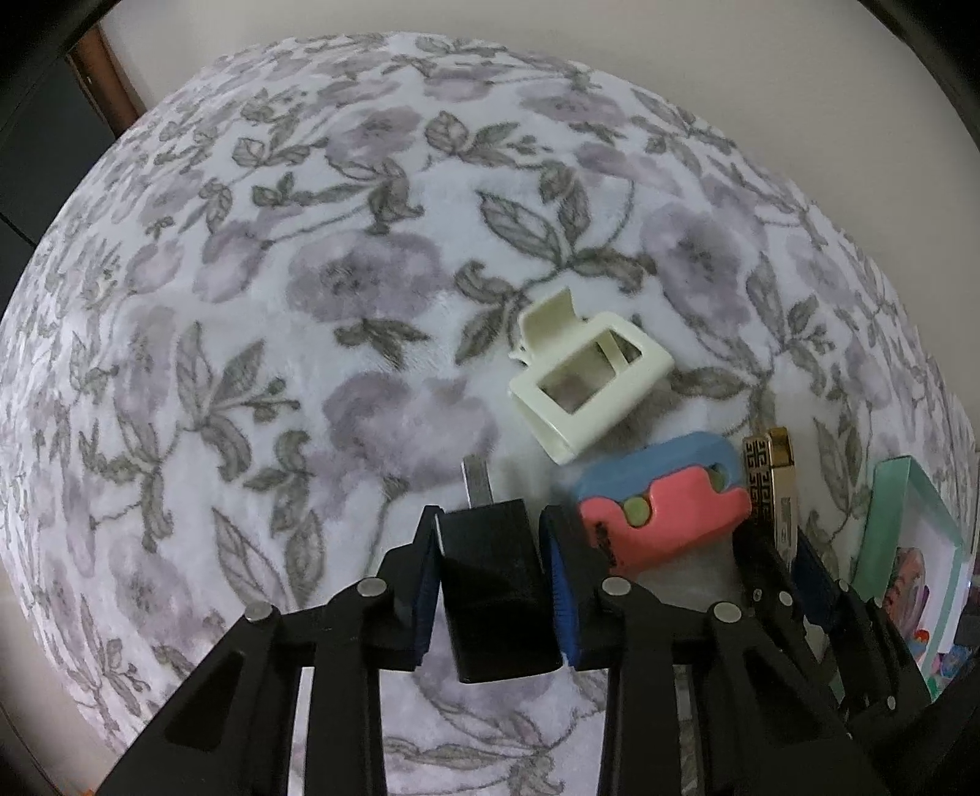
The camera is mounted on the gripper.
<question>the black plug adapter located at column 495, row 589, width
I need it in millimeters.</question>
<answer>27 millimeters</answer>
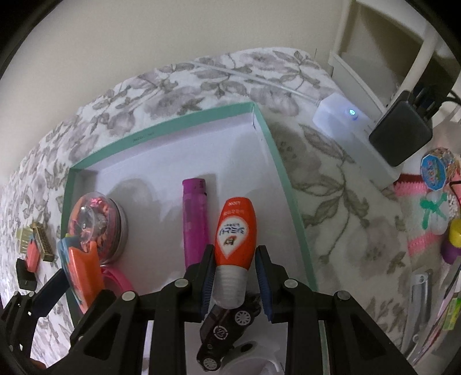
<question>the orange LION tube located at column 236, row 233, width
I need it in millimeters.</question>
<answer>24 millimeters</answer>
